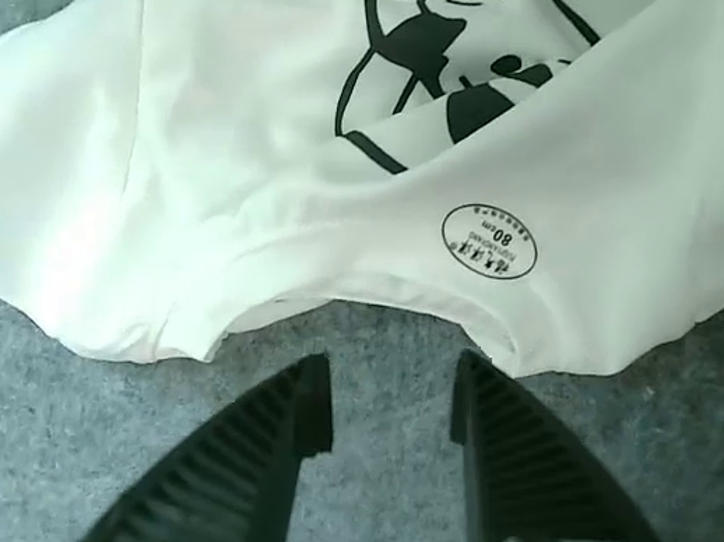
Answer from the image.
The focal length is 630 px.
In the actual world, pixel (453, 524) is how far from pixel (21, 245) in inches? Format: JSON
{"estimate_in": 7.3}

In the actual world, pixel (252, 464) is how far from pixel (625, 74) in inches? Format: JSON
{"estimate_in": 6.0}

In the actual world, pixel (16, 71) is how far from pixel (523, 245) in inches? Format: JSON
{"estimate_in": 6.3}

